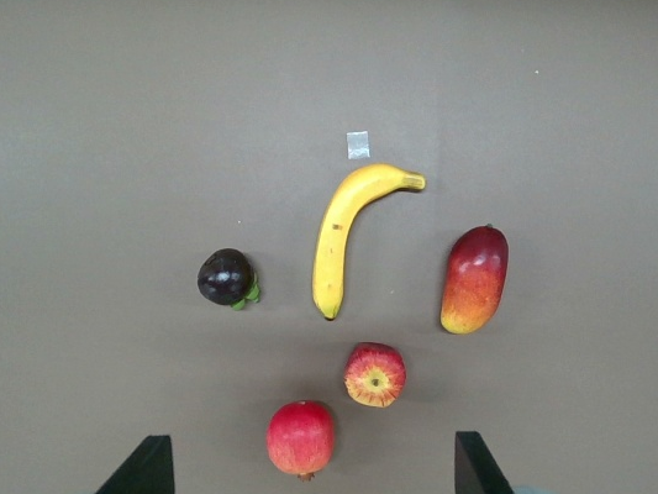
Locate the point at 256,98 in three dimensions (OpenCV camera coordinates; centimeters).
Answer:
(-8.3, -17.0, 55.5)

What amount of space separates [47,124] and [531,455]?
692mm

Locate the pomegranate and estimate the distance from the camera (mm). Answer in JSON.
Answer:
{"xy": [303, 440], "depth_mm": 502}

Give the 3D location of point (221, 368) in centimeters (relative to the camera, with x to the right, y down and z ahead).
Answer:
(-12.8, 14.6, 57.3)

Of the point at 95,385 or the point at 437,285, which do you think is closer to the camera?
the point at 437,285

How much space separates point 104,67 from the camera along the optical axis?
566 millimetres

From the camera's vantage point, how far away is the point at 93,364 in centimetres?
58.4

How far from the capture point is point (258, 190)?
560 millimetres

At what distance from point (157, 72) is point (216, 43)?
7.6cm

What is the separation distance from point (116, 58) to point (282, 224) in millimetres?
269

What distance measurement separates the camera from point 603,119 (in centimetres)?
52.8

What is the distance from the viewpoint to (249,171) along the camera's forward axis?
559mm

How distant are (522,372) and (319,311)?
24.9 cm

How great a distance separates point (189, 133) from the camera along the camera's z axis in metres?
0.562

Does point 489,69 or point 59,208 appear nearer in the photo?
point 489,69

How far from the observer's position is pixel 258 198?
1.838 ft

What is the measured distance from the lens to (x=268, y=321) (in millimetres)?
566
